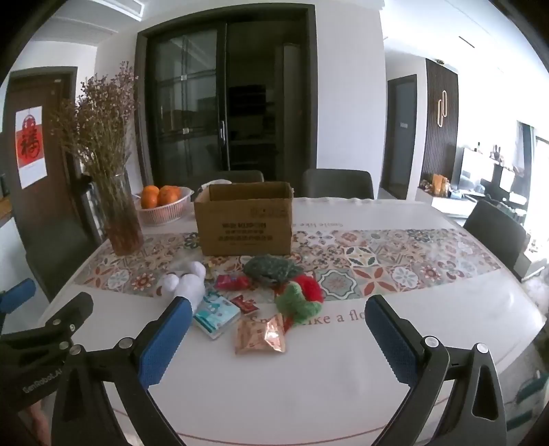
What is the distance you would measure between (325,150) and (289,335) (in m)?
1.545

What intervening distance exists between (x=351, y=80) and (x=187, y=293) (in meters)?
1.790

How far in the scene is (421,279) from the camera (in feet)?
1.414

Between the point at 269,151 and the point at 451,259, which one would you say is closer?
the point at 451,259

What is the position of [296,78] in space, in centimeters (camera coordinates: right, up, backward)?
(16.4, 136.6, -145.4)

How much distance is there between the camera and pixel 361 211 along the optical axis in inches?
31.04

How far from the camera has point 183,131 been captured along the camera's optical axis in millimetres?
1556

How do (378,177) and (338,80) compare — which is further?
(378,177)

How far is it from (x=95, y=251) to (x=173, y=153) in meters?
1.401

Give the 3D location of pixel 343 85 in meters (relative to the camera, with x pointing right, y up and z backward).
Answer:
(0.515, 1.186, -1.293)

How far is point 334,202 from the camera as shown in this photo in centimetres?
86.3

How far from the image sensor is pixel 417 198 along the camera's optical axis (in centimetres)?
245.1

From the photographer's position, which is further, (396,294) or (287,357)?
(396,294)

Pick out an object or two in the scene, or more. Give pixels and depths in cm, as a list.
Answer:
- small red packet [244, 304]: 37.4 cm
- foil packet [259, 335]: 29.9 cm

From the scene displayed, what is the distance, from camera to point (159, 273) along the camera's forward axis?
1.537ft

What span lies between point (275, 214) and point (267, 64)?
1.706 m

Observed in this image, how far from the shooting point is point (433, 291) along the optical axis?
0.390m

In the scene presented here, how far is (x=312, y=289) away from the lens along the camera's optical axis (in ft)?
1.180
